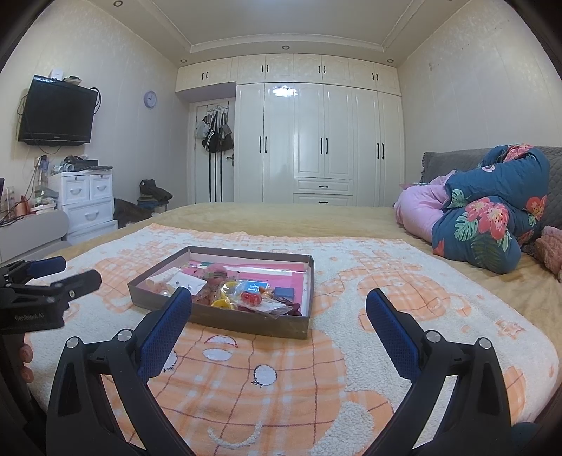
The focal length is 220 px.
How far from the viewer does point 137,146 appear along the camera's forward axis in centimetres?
199.2

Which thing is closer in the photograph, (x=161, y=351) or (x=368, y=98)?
(x=161, y=351)

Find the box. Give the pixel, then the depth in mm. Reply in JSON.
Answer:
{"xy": [245, 321], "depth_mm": 261}

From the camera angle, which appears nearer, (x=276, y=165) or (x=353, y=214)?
(x=353, y=214)

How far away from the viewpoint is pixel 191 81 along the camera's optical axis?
245.6 cm

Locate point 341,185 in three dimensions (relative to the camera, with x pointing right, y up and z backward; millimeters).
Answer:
(821, 592, -2705)

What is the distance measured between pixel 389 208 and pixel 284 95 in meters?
2.000

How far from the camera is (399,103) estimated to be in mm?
2358

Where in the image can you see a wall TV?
(56, 112)

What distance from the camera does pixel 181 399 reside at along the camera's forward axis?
14.2 centimetres

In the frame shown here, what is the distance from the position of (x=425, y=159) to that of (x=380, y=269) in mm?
2013

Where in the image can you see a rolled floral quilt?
(488,218)

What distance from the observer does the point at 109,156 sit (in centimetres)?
156.9

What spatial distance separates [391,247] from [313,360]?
53.6 cm

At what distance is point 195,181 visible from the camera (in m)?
3.365

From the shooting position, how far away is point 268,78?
2419 millimetres

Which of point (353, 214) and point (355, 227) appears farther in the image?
point (353, 214)

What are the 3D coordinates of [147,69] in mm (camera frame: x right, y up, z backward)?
(-1646, 2027, -1745)

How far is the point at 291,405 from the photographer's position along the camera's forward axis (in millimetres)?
148

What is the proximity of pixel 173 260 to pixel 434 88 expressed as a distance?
281.3 centimetres
